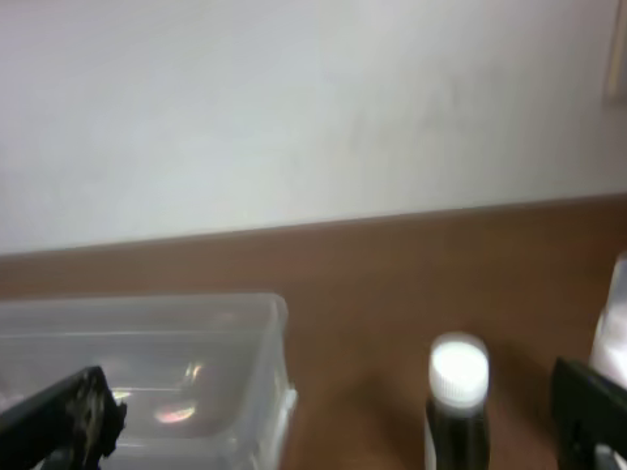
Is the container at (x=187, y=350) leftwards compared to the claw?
yes
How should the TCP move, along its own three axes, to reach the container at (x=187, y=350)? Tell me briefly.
Go 10.8 centimeters left, 16.9 centimeters down and 21.3 centimeters forward.
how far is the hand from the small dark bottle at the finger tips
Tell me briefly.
I'd put it at 14.8 centimeters.
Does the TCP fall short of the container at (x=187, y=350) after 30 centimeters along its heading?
no
